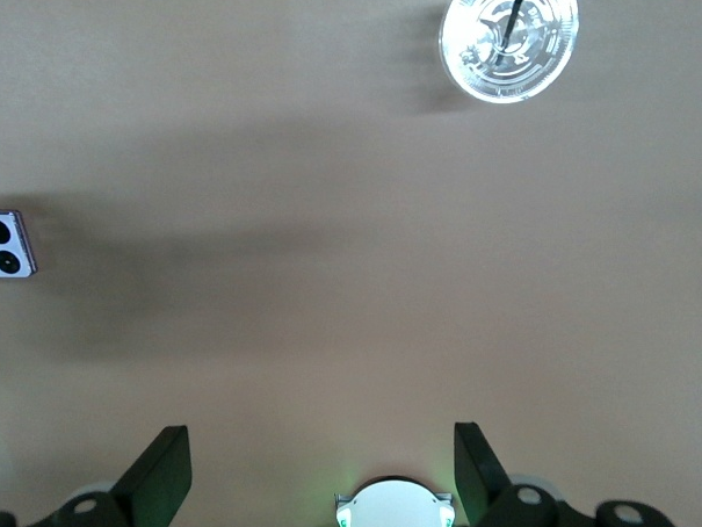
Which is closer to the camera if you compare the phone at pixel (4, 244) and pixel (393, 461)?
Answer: phone at pixel (4, 244)
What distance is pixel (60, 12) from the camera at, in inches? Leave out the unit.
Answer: 18.1
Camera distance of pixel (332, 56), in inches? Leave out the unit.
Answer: 18.3
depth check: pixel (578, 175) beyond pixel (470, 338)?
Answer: No.
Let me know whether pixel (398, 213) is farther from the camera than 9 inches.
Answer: Yes.
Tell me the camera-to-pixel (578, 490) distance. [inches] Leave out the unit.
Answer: 27.3
